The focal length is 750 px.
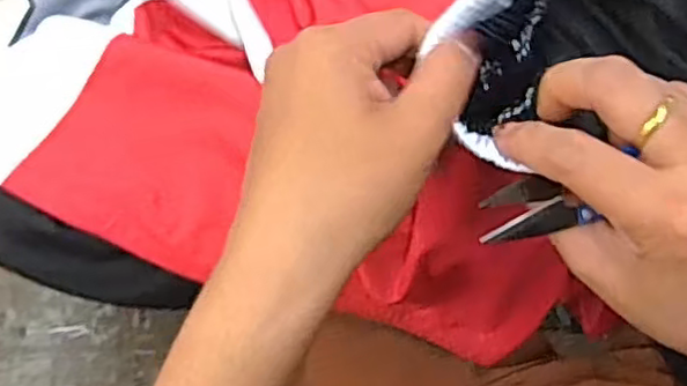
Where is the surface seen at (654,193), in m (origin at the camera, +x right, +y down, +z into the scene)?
(0.095, 0.001, 0.219)

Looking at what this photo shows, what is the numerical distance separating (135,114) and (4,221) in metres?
0.08

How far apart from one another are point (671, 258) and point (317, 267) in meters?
0.11

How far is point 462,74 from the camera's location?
27.1cm

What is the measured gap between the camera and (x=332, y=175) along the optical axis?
25.2cm

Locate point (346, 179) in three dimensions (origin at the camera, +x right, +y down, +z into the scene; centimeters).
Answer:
(0.2, -0.5, 25.2)

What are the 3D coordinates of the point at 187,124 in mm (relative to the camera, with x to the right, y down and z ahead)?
(-71, -34, 380)

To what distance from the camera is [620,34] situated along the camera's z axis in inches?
12.65

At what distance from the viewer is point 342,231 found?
253 millimetres

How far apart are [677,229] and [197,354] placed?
158 mm

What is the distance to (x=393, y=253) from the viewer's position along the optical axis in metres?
0.36

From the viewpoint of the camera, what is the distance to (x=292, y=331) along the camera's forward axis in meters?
0.26

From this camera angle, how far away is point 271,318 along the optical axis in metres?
0.25

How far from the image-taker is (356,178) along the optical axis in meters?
0.25

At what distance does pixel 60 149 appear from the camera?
0.38 m
